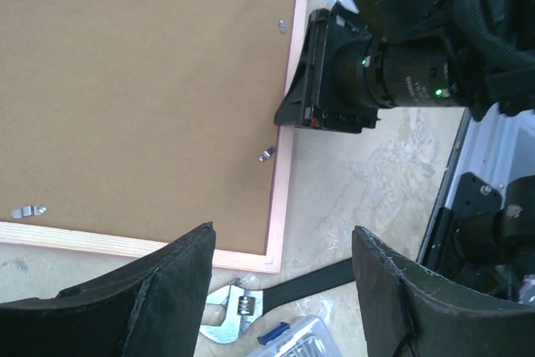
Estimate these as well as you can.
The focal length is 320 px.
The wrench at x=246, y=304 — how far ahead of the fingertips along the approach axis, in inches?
About 1.2 inches.

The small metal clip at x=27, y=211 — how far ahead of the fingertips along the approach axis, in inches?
About 2.8 inches.

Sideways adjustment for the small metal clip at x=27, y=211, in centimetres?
Left by 21.3 centimetres.

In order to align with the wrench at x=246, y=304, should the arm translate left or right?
Left.

